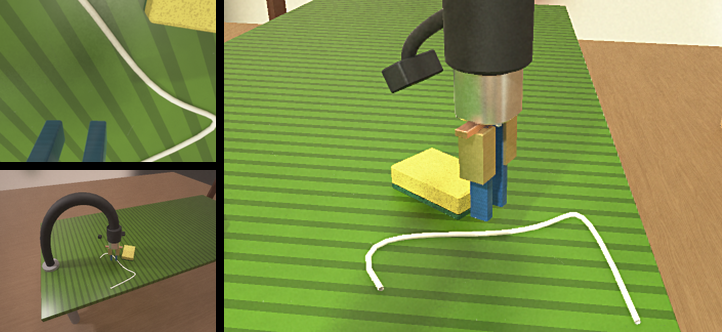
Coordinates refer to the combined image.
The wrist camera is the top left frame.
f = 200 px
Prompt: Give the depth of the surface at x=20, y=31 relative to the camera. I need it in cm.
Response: 15.5

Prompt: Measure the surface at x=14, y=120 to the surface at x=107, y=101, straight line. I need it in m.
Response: 0.095

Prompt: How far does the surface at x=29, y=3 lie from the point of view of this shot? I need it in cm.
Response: 14.5

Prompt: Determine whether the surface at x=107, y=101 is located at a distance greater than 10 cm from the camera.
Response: Yes.

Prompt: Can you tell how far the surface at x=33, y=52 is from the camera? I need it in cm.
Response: 16.4

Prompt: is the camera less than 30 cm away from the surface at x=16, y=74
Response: Yes.

